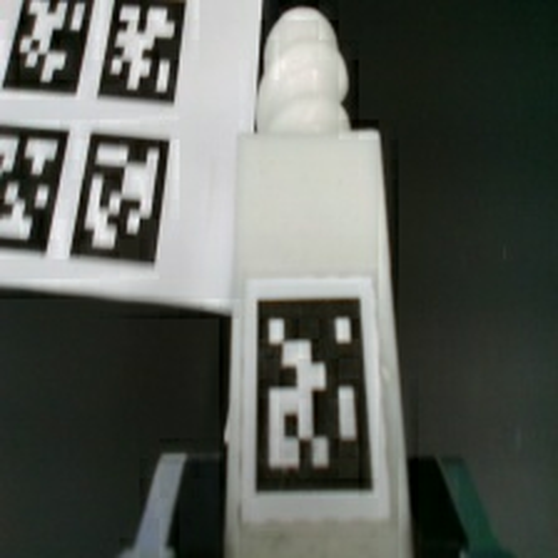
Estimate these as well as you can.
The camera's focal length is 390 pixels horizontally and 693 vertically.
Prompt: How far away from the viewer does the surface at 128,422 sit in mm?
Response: 194 millimetres

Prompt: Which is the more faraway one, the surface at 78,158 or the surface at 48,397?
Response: the surface at 78,158

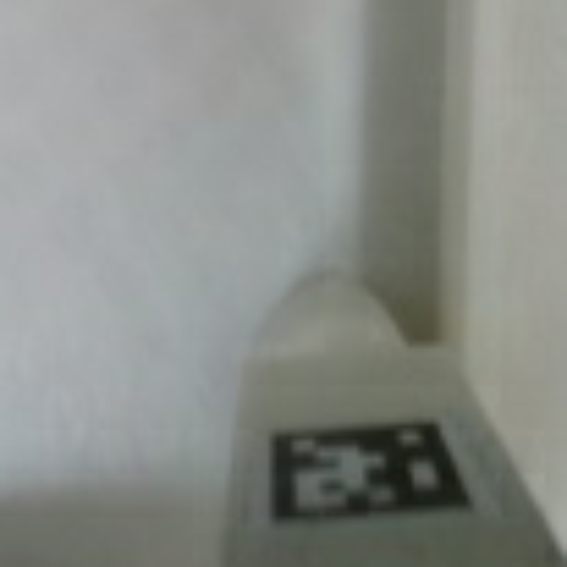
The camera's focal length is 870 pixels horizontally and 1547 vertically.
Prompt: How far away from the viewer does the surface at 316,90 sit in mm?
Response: 155 millimetres

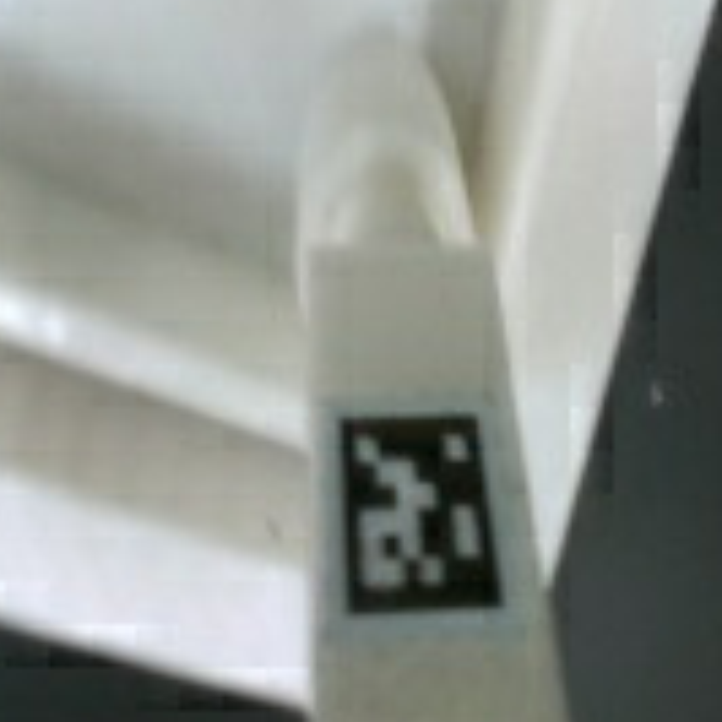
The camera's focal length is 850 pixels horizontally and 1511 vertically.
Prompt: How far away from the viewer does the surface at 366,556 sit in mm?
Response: 110 millimetres

